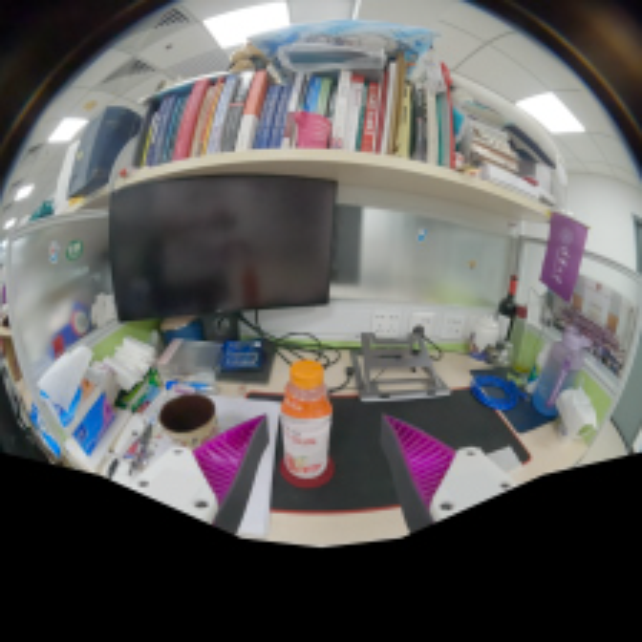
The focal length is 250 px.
(1) Looking at the orange bottle located at (x=305, y=411), how wide is it?
A: 5.9 cm
B: 8.3 cm
C: 4.2 cm
Solution: A
(2) What's nearer the camera in this picture, the bookshelf located at (x=376, y=173) or the orange bottle located at (x=305, y=411)?
A: the orange bottle
B: the bookshelf
Solution: A
